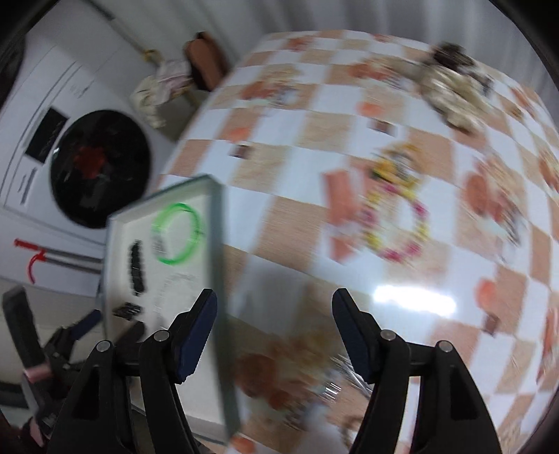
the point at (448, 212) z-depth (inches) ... 6.3
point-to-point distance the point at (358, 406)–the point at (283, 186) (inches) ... 9.4
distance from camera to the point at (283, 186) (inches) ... 8.9
